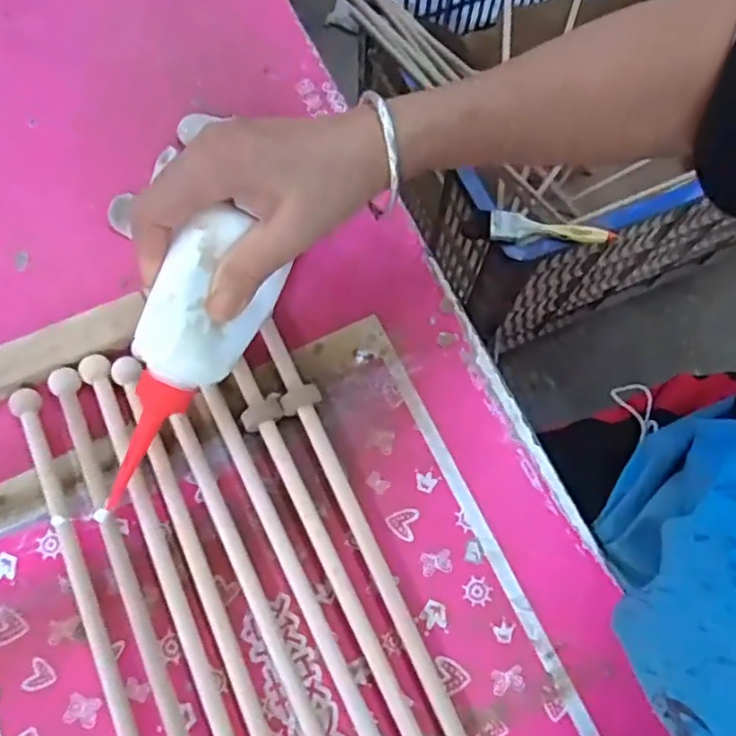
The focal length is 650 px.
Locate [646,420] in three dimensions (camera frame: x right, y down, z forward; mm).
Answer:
(198, 37, 460)

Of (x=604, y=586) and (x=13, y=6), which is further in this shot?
(x=13, y=6)

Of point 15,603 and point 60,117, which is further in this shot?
point 60,117

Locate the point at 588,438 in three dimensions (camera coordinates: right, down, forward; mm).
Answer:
(167, 53, 489)

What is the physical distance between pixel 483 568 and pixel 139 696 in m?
0.209

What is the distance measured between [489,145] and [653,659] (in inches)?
10.28

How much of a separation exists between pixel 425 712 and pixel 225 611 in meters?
0.127

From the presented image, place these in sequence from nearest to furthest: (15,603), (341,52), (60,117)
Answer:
(15,603) → (60,117) → (341,52)

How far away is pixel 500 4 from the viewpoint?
965mm

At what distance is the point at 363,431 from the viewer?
411 millimetres

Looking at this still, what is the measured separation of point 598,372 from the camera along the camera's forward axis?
1.105 metres

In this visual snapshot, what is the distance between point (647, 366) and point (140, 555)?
0.954m

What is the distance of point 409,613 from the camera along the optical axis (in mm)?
380

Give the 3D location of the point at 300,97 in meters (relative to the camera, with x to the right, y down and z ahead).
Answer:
(-0.051, -0.203, 0.486)

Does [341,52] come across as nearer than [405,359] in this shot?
No

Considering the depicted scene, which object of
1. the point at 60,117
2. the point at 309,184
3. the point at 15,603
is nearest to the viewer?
the point at 309,184

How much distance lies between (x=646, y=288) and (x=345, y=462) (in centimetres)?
86.4

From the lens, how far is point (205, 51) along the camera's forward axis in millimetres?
500

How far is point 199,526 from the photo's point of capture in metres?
0.391

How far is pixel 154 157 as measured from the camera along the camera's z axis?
47.1cm

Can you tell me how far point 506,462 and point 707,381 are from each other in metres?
0.178

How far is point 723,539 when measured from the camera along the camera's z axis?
255mm

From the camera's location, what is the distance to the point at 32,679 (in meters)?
0.366
